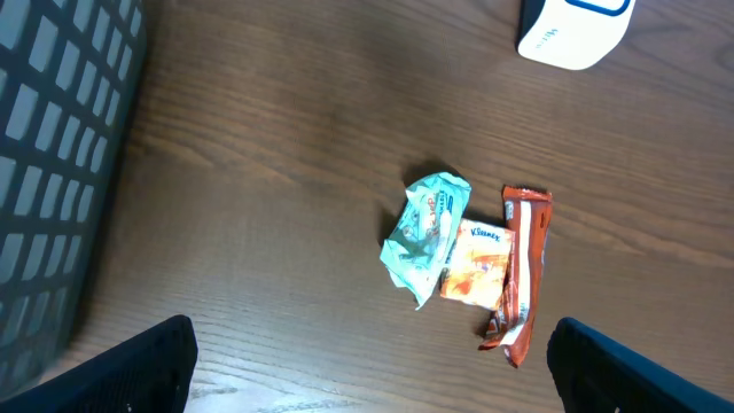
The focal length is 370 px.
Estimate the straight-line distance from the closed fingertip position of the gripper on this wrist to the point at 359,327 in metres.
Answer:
0.25

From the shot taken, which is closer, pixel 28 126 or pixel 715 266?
pixel 28 126

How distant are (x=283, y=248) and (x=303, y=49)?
19.0 centimetres

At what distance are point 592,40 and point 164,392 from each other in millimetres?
423

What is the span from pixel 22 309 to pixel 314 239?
19.9 cm

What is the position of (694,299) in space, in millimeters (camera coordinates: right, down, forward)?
(352, 100, 400)

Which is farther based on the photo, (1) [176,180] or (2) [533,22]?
(2) [533,22]

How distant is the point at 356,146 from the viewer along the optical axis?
35.5 centimetres

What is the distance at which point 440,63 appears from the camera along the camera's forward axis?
1.248 ft

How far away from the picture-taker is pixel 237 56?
0.34 meters

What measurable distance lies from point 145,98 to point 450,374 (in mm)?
373

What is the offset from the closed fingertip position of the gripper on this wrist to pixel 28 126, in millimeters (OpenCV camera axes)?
(-176, -76, 95)

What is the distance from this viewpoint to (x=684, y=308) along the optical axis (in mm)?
396

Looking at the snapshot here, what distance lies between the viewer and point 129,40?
0.29 metres

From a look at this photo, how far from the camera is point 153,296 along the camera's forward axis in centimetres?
30.9

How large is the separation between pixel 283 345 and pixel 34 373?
0.17m

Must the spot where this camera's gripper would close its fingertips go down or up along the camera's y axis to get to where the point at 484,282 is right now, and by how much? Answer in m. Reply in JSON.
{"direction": "down", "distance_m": 0.032}

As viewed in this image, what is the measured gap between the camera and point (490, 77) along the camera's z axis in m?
0.39

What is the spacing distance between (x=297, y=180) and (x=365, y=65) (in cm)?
13.2

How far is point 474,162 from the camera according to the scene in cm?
37.4

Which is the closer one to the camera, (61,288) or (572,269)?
(61,288)

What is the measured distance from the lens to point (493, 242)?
1.096ft

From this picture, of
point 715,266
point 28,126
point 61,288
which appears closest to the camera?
point 28,126

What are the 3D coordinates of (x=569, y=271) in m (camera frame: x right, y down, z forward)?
(0.204, 0.065, 0.378)

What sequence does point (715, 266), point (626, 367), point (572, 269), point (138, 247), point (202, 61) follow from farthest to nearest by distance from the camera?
1. point (715, 266)
2. point (572, 269)
3. point (202, 61)
4. point (138, 247)
5. point (626, 367)

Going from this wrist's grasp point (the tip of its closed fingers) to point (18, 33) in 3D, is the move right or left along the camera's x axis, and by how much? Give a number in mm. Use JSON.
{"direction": "left", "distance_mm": 162}

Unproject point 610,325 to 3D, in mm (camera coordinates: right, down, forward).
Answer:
(248, 121, 380)
